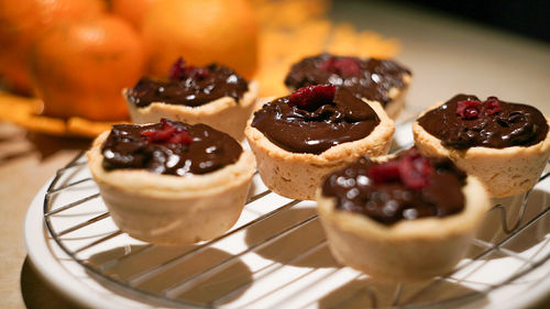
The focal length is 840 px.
Tell me the distance from the viewpoint to the mandarin orange at [87, 67]. Answer in a sentence.
The camera is separated from the mandarin orange at [87, 67] by 50.7 cm.

Width across the mandarin orange at [87, 67], please. Answer in a sentence.
From the image, the width of the mandarin orange at [87, 67] is estimated at 6.7 cm.

Could a parallel gripper set to 9 cm close around the chocolate tart at [398, 227]? Reply YES or NO.
YES.

How long is the chocolate ganache filling at [398, 188], measured along its longest visible side? Answer in a sentence.
The real-world length of the chocolate ganache filling at [398, 188] comes to approximately 5.6 cm.

Need to know how long the dried cranberry at [404, 170] is before moving on. Answer in a sentence.
From one end to the other, the dried cranberry at [404, 170] is roughly 2.6 cm.

